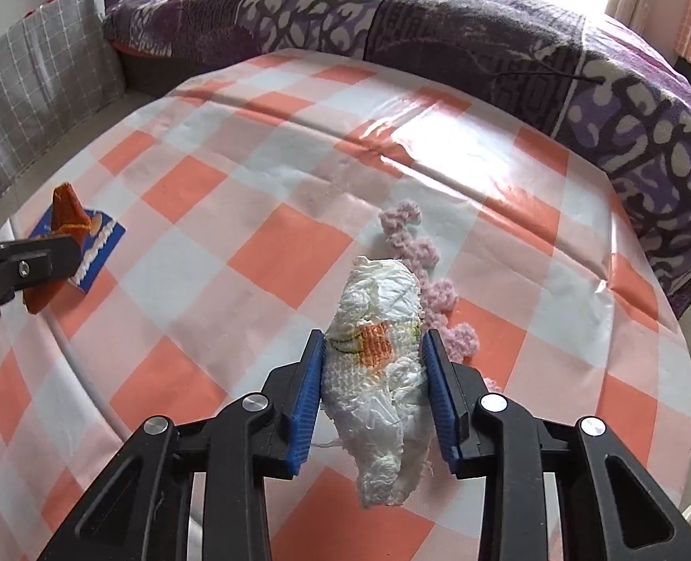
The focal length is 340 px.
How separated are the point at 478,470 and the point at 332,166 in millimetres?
207

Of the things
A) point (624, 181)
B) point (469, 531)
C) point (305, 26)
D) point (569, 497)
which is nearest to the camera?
point (569, 497)

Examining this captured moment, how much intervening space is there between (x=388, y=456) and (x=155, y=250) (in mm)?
190

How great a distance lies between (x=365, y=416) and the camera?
0.094 metres

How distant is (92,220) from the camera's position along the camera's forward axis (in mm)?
190

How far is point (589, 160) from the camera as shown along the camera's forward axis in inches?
10.88

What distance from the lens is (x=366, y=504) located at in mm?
86

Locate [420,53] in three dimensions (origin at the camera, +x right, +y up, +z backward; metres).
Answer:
(0.085, 0.271, -0.327)

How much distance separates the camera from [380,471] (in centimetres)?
8.6

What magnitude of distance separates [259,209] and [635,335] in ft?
0.875

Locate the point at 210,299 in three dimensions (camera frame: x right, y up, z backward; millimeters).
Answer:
(-76, -11, -180)

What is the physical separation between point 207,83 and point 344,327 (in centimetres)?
35.8

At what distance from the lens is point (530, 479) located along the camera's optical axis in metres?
0.050

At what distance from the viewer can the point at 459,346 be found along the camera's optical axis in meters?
0.152

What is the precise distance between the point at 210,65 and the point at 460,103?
0.541 metres

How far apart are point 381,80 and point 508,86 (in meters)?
0.144

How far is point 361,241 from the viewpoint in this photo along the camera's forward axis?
197 mm

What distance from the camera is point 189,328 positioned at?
171 millimetres

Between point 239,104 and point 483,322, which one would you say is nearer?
point 483,322

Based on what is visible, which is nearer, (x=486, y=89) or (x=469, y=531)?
(x=469, y=531)

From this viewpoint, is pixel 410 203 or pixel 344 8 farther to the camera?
pixel 344 8

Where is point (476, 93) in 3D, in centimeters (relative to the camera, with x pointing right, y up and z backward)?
(14.6, 21.2, -31.8)

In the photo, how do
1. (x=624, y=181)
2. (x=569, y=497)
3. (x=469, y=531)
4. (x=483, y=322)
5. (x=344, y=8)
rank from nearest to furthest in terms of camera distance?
(x=569, y=497)
(x=469, y=531)
(x=483, y=322)
(x=624, y=181)
(x=344, y=8)
